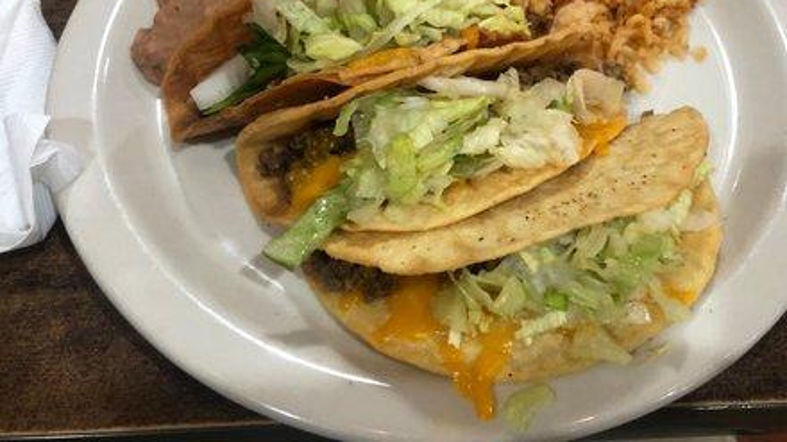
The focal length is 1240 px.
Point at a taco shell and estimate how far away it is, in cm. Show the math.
Location: (324, 81)
Endpoints: (163, 95), (575, 27)
Apparent size = sqrt((575 - 163)**2 + (95 - 27)**2) = 418 px
Real size ~ 13.9 cm
Distance from the camera = focal length * real size / apparent size = 1240 * 13.9 / 418 = 41.2 cm
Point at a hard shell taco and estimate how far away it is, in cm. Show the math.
Location: (346, 34)
Endpoints: (163, 81), (582, 6)
Apparent size = sqrt((582 - 163)**2 + (81 - 6)**2) = 426 px
Real size ~ 14.3 cm
Distance from the camera = focal length * real size / apparent size = 1240 * 14.3 / 426 = 41.6 cm
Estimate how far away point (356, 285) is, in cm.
38.5
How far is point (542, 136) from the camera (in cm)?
39.3
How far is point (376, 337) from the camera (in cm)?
37.3
